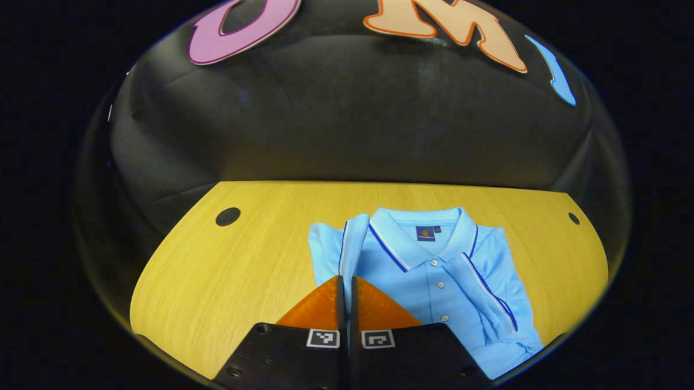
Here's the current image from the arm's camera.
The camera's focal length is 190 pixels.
1. distance from camera to pixel column 349, row 236?
A: 30 cm
B: 17 cm
B: 17 cm
2. ok so pixel column 415, row 232 and pixel column 416, row 171, which one is further away from the camera in this shot
A: pixel column 416, row 171
B: pixel column 415, row 232
A: pixel column 416, row 171
3. How far is it from pixel column 349, row 236 over to pixel column 311, row 111?
A: 24 cm
B: 14 cm
A: 24 cm
4. Pixel column 397, row 291 — depth?
A: 11 cm
B: 17 cm
C: 7 cm
D: 26 cm
B: 17 cm
